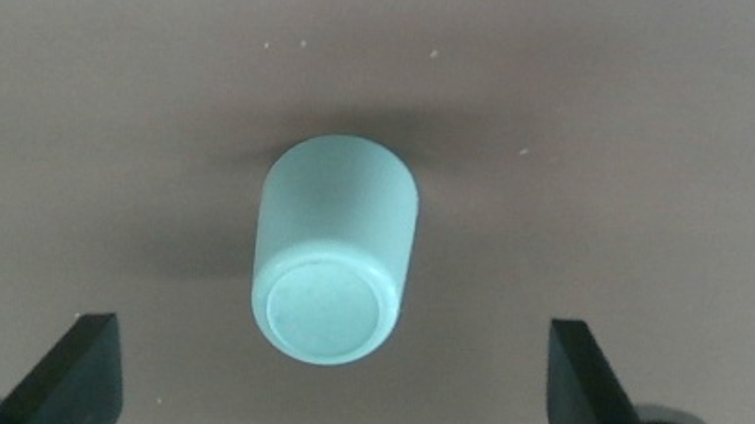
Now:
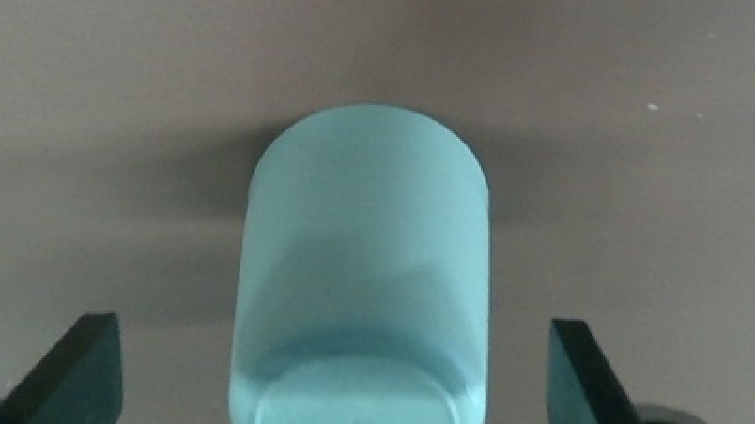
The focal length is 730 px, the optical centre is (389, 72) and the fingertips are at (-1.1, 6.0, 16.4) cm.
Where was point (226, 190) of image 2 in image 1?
[249, 184]
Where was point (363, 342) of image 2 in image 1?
[332, 259]
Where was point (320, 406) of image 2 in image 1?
[304, 296]
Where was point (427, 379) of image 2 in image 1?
[367, 283]
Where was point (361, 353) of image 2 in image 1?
[329, 264]
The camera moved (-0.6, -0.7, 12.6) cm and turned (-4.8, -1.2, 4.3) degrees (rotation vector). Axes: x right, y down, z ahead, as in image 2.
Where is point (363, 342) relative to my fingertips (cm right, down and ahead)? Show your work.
In image 1: (332, 259)
Lens distortion: small
Corrected for the turn = (332, 259) rotated by (4.8, 1.2, -4.3) degrees = (360, 198)
Parallax in y = 198 - 342 = -144 px
Pixels from centre = 198 - 72 = 126 px
Depth = (focal length * move down - pixels from centre * move ahead) / parallax = (730 * (-0.7) - 126 * 12.6) / (-144) = (-511 - 1587.6) / (-144) = -2098.6 / (-144) = 14.6 cm
Right of the camera = (x - centre x) * depth / focal length = (363 - 389) * 14.6 / 730 = -0.5 cm
Down from the camera = (y - centre y) * depth / focal length = (342 - 72) * 14.6 / 730 = 5.4 cm
Offset = (right, down, depth) - fingertips = (-0.5, 5.4, 14.6) - (-1.1, 6.0, 16.4) = (0.6, -0.6, -1.8) cm
Is that point where the fingertips would close? yes
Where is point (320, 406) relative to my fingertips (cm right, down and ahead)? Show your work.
In image 1: (304, 296)
Lens distortion: small
Corrected for the turn = (304, 296) rotated by (4.8, 1.2, -4.3) degrees = (336, 235)
Parallax in y = 235 - 406 = -171 px
Pixels from centre = 235 - 72 = 163 px
Depth = (focal length * move down - pixels from centre * move ahead) / parallax = (730 * (-0.7) - 163 * 12.6) / (-171) = (-511 - 2053.8) / (-171) = -2564.8 / (-171) = 15.0 cm
Right of the camera = (x - centre x) * depth / focal length = (320 - 389) * 15.0 / 730 = -1.4 cm
Down from the camera = (y - centre y) * depth / focal length = (406 - 72) * 15.0 / 730 = 6.9 cm
Offset = (right, down, depth) - fingertips = (-1.4, 6.9, 15.0) - (-1.1, 6.0, 16.4) = (-0.3, 0.9, -1.4) cm
Is that point where the fingertips would close? yes
